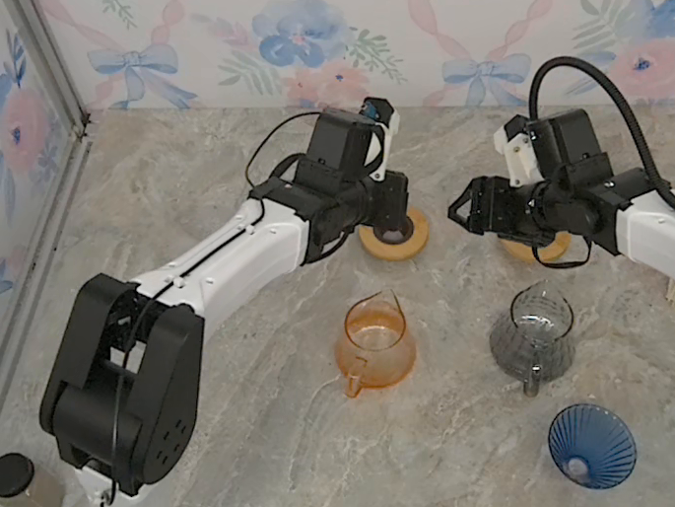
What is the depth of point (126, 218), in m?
1.097
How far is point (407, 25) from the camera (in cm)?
113.3
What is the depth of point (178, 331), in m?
0.494
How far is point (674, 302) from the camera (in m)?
0.998
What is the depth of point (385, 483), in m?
0.858
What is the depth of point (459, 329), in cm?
98.4
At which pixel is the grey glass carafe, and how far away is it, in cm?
(530, 344), 88.3 cm
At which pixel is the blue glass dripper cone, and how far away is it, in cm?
(589, 446), 84.4 cm
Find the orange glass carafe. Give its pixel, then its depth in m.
(376, 353), 0.951 m
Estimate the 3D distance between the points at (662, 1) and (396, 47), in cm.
40.8
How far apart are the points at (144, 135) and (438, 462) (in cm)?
70.2
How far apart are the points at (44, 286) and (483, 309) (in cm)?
61.6
